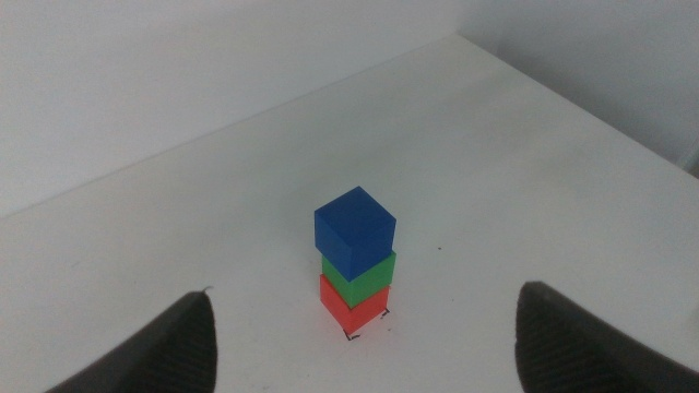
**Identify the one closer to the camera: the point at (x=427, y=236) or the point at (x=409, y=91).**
The point at (x=427, y=236).

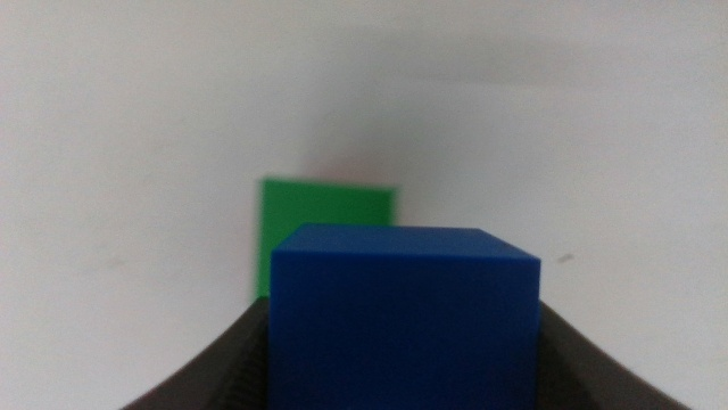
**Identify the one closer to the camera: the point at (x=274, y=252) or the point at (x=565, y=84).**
The point at (x=274, y=252).

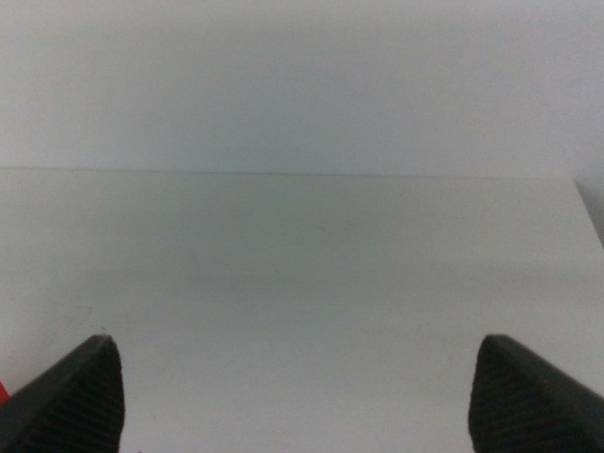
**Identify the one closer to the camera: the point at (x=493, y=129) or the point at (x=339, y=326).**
The point at (x=339, y=326).

